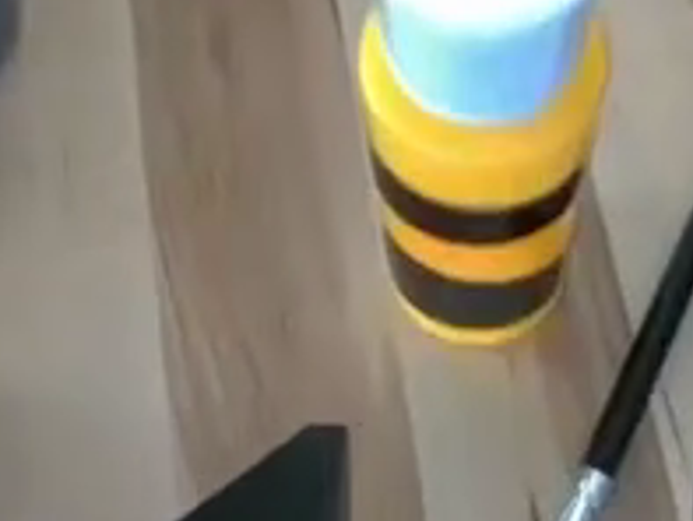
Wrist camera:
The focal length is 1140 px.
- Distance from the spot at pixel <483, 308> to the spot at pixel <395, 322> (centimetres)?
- ~2.8 cm
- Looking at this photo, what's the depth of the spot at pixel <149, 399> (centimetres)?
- ~21.6 cm
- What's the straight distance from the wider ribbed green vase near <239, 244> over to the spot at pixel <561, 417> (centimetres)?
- I'd need a view that shows the wider ribbed green vase, and this one doesn't.
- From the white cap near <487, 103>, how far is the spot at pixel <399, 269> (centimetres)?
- ~6.4 cm
